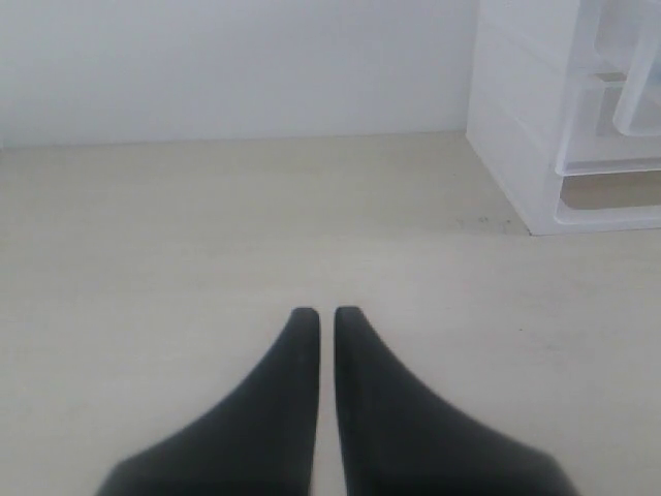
1. What's the length of the vector from the surface at x=246, y=27 to the surface at x=585, y=143? Answer in metres. Digits only.
0.395
2. What's the length of the vector from the surface at x=146, y=370 to the surface at x=628, y=143? Answer in metres. Digits only.
0.430
3. What's the length of the vector from the surface at x=169, y=197 to the surface at x=610, y=380? Answer in metres. Digits only.
0.442
4. Now determine: the surface at x=585, y=143 or the surface at x=169, y=197, which is farther from the camera?
surface at x=169, y=197
